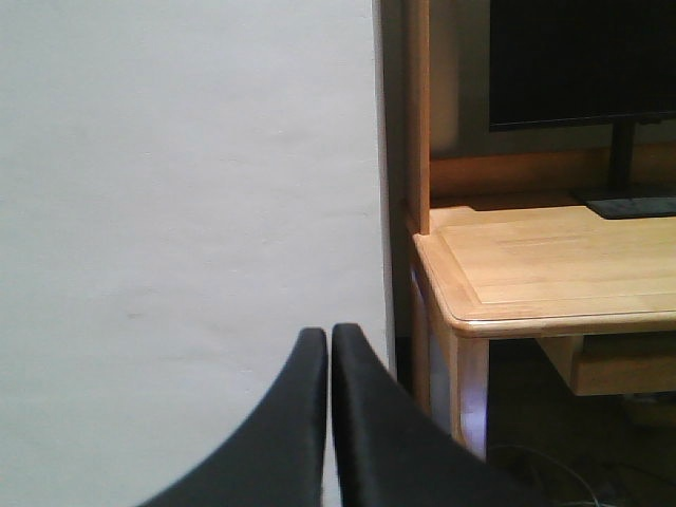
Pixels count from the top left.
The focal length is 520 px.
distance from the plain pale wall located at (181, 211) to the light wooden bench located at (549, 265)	0.561 metres.
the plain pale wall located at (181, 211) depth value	0.855 metres.
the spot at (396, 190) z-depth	1.035 metres.
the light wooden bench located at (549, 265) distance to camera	0.708 metres.
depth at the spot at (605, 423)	1.354 metres.
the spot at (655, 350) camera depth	0.605 metres.
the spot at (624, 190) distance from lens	0.981 metres.
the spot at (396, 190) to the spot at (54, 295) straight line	0.647 metres.
